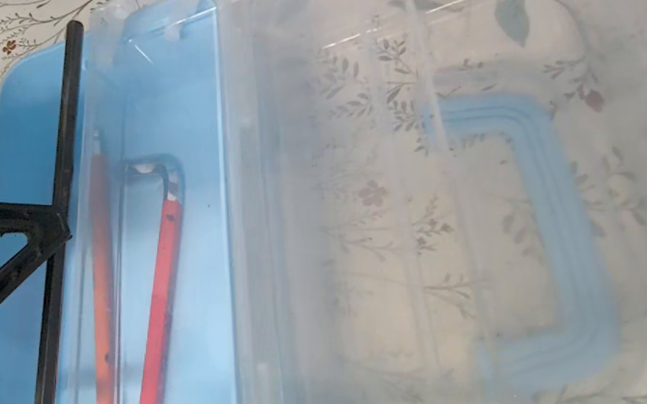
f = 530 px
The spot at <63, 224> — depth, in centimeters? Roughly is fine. Estimated at 22 centimeters.
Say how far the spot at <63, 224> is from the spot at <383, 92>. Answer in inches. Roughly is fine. It's about 7 inches.
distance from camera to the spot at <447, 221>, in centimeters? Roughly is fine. 27 centimeters from the camera.
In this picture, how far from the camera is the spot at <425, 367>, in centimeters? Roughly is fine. The spot at <425, 367> sits about 25 centimeters away.
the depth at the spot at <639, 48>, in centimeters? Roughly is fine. Roughly 27 centimeters.
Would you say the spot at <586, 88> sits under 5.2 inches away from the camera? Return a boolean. False
